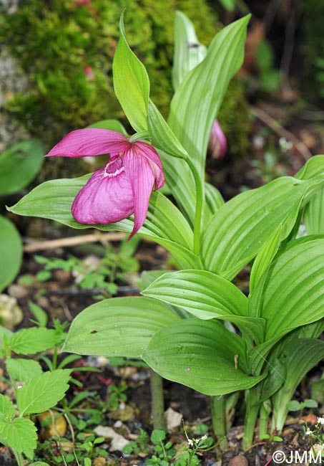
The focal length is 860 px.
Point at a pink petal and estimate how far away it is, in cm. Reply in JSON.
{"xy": [139, 185], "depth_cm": 56.9}
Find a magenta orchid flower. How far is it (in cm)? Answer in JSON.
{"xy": [114, 176], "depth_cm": 57.3}
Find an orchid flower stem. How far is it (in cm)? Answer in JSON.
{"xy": [197, 206], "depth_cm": 60.7}
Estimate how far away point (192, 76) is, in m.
0.68
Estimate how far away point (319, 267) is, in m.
0.58
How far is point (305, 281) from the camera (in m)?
0.59
